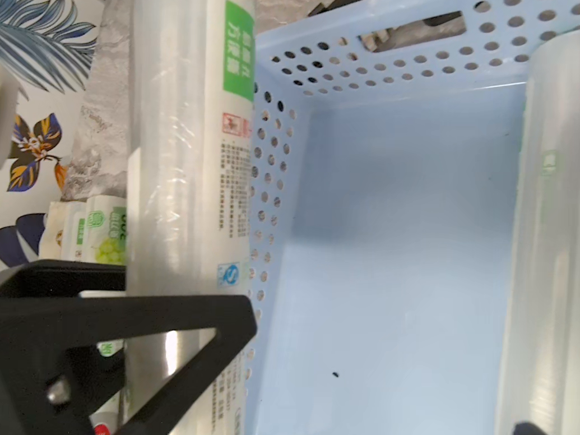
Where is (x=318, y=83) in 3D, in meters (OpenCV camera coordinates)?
(0.024, -0.099, 0.305)

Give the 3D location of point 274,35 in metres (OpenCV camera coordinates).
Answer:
(-0.009, -0.121, 0.278)

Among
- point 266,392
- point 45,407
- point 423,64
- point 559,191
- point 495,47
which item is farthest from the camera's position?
point 266,392

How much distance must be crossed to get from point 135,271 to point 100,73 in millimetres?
640

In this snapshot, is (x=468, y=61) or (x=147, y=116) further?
(x=468, y=61)

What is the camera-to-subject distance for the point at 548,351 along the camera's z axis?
0.530 ft

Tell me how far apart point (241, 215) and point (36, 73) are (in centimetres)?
72.6

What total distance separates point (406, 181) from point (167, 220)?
18.9 centimetres

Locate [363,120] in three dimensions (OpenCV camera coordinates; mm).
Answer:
(63, -75, 313)

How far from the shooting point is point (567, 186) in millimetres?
168

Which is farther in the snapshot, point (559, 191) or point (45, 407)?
point (559, 191)

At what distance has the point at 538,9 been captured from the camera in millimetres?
185

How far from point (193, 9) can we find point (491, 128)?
19.9cm

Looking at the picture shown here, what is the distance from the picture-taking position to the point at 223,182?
0.486 feet

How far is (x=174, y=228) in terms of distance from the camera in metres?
0.14

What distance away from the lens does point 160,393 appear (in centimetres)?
12.2

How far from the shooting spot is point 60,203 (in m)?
0.64

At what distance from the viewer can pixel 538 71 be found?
194 mm

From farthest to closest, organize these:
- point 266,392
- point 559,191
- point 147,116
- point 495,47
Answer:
point 266,392 → point 495,47 → point 559,191 → point 147,116

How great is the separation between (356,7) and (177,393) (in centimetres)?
22.0

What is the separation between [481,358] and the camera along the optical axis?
0.21 metres

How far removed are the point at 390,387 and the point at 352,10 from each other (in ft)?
0.76

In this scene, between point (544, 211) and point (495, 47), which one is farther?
point (495, 47)
